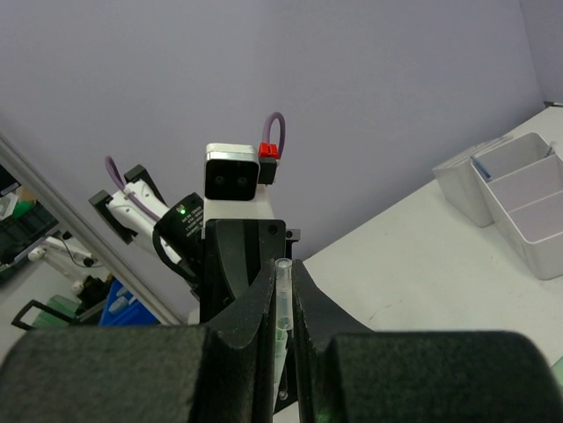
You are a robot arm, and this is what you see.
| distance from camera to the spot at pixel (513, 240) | 19.3 inches. |
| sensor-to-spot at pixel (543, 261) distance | 17.1 inches. |
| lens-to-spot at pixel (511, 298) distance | 18.1 inches. |
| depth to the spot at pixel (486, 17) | 28.3 inches. |
